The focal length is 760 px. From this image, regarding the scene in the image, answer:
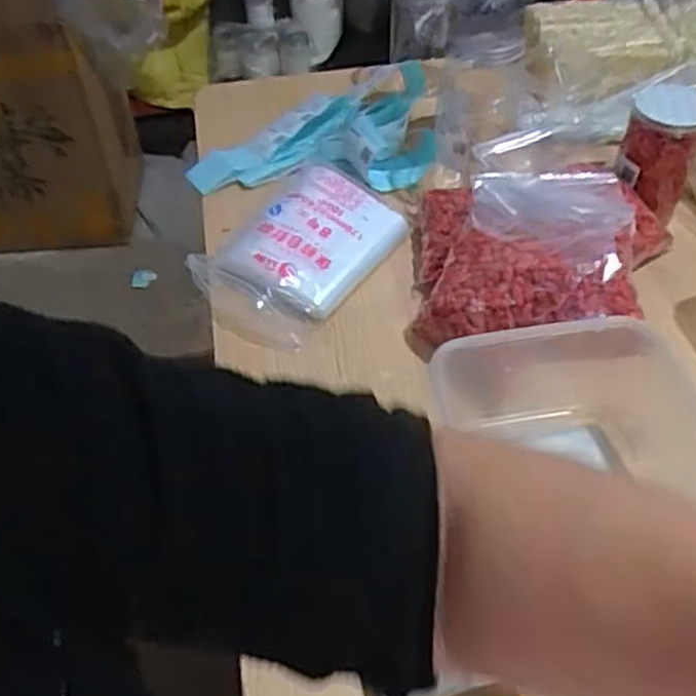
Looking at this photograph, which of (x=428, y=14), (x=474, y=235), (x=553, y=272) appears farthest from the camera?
(x=428, y=14)

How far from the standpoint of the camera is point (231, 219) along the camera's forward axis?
100.9cm

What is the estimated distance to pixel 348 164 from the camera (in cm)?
101.0

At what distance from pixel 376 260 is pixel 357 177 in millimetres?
186

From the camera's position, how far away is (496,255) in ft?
2.529

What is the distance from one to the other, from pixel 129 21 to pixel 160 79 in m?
0.426

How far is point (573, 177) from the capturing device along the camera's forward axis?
871mm

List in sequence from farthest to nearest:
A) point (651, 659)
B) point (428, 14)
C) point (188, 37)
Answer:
point (188, 37)
point (428, 14)
point (651, 659)

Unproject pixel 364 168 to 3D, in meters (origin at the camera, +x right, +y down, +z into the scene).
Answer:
(0.023, -0.238, 1.006)

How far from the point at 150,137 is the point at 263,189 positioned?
1.862m

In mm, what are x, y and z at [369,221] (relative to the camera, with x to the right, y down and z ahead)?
(26, -156, 930)

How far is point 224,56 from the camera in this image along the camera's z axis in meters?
2.693

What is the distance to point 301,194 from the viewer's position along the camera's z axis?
0.943m

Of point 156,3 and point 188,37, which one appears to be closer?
point 156,3

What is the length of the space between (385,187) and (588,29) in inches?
14.39

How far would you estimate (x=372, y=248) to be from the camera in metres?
0.894

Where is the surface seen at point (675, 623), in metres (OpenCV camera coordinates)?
(0.082, 0.069, 0.189)

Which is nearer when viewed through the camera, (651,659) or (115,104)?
(651,659)

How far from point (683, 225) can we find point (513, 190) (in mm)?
236

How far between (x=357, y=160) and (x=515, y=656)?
836 mm

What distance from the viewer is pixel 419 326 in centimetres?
81.1

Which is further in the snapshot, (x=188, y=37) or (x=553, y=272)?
(x=188, y=37)

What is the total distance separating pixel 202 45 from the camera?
2.712 m
